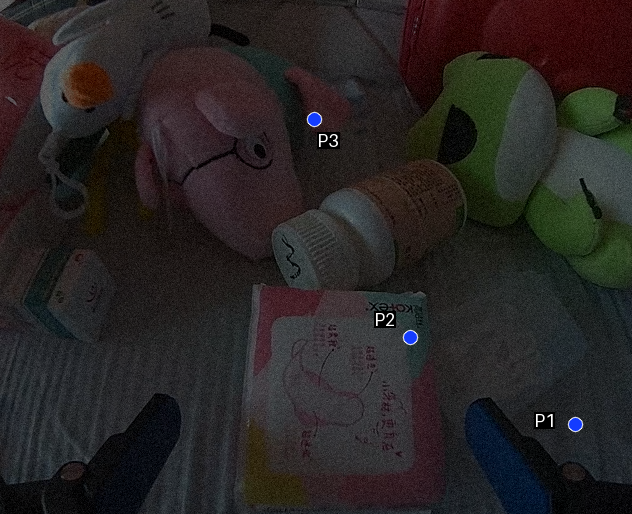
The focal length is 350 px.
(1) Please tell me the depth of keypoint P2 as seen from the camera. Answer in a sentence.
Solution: It's 4.7 inches away.
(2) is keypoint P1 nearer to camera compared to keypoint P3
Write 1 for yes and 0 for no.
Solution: 1
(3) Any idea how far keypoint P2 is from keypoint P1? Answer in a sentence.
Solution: The distance is about 5.2 inches.
